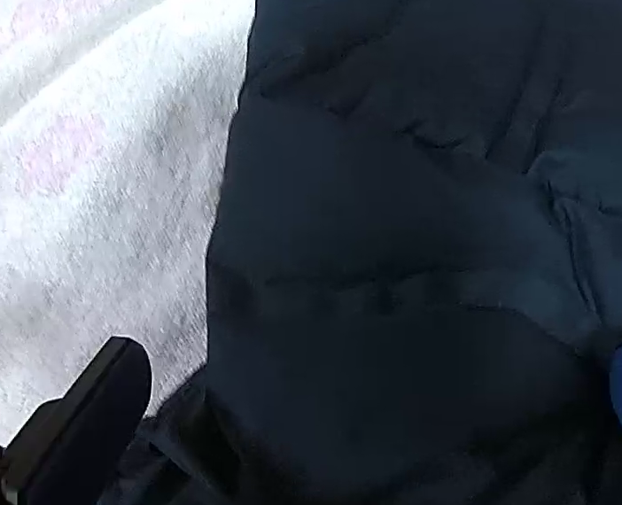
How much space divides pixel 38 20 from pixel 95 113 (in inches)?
3.91

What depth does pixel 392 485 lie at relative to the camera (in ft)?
0.320

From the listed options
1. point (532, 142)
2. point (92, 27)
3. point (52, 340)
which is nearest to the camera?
point (532, 142)

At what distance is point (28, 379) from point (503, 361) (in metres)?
0.134

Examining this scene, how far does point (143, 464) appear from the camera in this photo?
0.117 meters

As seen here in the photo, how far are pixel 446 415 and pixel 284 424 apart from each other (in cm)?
3.1

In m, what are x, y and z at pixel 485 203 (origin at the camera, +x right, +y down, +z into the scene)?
(0.038, -0.010, 0.113)

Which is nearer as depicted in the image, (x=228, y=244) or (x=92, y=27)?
(x=228, y=244)

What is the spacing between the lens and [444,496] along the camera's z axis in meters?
0.095

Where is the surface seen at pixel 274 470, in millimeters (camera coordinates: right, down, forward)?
(-8, 44, 104)

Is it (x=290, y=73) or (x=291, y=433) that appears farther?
(x=290, y=73)

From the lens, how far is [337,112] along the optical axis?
12.6 cm

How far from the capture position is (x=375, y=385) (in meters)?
0.104

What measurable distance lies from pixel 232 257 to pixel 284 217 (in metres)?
0.015

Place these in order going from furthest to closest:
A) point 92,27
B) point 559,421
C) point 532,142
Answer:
1. point 92,27
2. point 532,142
3. point 559,421

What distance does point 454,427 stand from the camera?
98 millimetres

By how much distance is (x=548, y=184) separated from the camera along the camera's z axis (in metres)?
0.114

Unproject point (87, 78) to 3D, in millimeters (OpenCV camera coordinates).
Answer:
(-94, -69, 202)

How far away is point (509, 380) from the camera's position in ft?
0.331

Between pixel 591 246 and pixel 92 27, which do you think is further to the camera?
pixel 92 27

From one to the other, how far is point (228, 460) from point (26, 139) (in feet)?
0.486

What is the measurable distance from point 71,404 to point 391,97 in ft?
0.317

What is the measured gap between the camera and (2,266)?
165mm
